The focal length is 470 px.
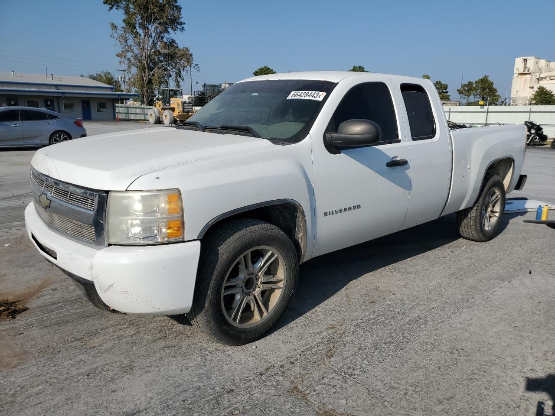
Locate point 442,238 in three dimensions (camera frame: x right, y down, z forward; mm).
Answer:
(2157, 400, 6133)

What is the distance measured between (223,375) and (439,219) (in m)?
5.25

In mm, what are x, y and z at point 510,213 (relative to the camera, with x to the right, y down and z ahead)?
(3742, 87, 7531)

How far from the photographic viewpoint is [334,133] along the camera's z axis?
364cm

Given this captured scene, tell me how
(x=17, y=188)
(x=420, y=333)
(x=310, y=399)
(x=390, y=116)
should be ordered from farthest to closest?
(x=17, y=188)
(x=390, y=116)
(x=420, y=333)
(x=310, y=399)

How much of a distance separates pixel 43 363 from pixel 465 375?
8.91 ft

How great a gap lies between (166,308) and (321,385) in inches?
41.6

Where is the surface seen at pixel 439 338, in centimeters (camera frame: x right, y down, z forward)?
(119, 96, 345)

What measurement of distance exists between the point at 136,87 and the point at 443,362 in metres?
57.8

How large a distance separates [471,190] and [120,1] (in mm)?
56019

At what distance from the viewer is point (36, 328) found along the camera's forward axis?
348 centimetres

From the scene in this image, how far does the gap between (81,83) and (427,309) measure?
59711mm

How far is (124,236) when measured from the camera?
2779 mm

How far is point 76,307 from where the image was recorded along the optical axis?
3832 millimetres

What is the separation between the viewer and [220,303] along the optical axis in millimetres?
3066

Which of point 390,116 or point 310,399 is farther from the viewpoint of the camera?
point 390,116

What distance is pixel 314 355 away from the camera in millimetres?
3189

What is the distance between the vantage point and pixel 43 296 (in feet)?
13.3

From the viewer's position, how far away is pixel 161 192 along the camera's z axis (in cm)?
276

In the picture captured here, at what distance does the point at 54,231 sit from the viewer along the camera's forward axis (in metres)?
3.24

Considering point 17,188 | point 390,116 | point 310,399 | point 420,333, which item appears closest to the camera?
point 310,399

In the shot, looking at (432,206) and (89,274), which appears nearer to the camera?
(89,274)

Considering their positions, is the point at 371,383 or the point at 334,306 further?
the point at 334,306
